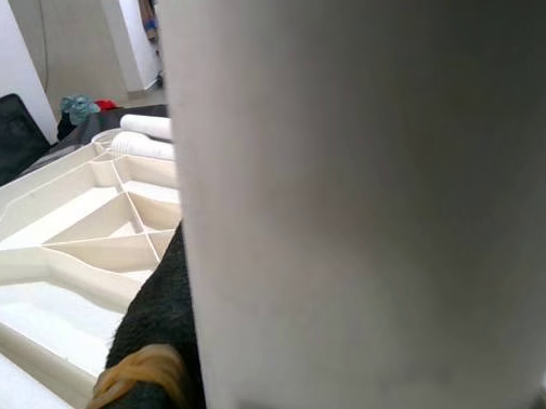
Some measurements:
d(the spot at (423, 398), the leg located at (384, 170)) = 36mm
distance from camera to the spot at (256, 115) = 56mm
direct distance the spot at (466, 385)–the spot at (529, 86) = 44mm
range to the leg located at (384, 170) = 55mm
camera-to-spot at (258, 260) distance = 62mm
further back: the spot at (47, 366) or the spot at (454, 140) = the spot at (47, 366)
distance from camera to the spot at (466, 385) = 66mm
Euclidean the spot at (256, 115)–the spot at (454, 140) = 25mm
